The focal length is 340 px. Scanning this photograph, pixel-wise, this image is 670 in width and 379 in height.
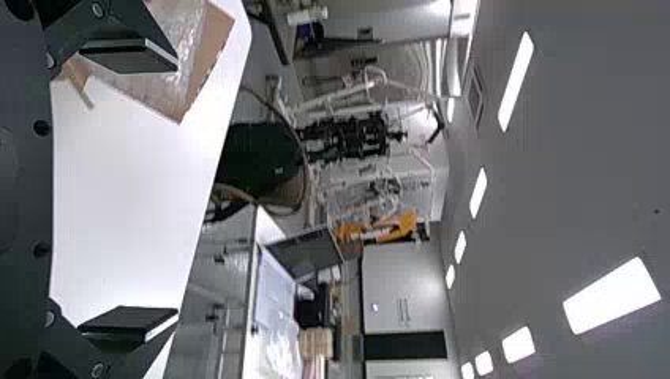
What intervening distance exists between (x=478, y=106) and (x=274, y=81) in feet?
10.858

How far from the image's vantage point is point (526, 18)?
347.8 centimetres

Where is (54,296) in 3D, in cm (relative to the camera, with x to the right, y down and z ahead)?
(-28.3, 10.7, 33.7)

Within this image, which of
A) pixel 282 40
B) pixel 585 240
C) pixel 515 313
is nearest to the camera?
pixel 282 40

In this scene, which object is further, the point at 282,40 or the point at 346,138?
the point at 346,138

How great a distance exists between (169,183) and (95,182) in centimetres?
13.9

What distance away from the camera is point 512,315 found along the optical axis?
15.440 ft

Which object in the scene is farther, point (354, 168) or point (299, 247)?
point (354, 168)

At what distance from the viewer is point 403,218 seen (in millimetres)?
6463

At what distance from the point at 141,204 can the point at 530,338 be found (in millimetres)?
4808

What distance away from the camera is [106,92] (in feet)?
1.413

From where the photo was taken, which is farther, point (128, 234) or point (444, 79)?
point (444, 79)

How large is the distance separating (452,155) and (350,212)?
288.4 centimetres

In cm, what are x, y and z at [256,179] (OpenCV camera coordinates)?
(-34.9, -3.6, 143.5)

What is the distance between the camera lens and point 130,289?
432 millimetres

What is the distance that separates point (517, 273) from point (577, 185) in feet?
6.410

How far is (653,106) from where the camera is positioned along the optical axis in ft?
6.515

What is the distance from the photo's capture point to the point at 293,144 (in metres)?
1.517

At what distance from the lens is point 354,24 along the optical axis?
5.474 meters

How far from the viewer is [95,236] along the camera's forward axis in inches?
15.38

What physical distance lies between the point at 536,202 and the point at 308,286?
10.291 feet

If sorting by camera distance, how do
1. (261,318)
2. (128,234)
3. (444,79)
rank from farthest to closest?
(444,79) → (261,318) → (128,234)

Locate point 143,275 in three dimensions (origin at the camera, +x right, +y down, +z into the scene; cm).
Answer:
(-26.4, 11.7, 45.5)
